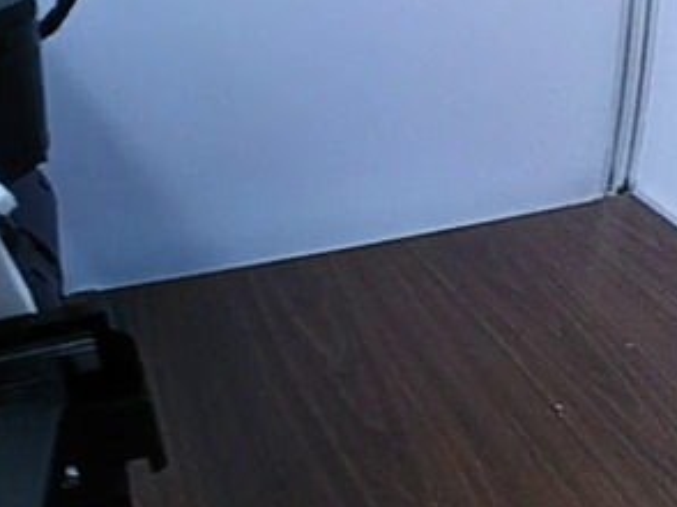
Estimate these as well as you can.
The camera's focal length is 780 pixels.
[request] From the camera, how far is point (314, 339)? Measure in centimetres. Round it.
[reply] 65 centimetres from the camera.
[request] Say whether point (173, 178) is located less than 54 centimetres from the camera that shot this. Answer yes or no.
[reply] No
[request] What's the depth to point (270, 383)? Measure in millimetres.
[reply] About 601 millimetres.
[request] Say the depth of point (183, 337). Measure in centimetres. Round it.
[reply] About 65 centimetres.
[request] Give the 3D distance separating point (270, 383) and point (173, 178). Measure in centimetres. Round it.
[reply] 25 centimetres or so.
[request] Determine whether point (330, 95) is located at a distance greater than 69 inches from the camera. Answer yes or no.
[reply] No
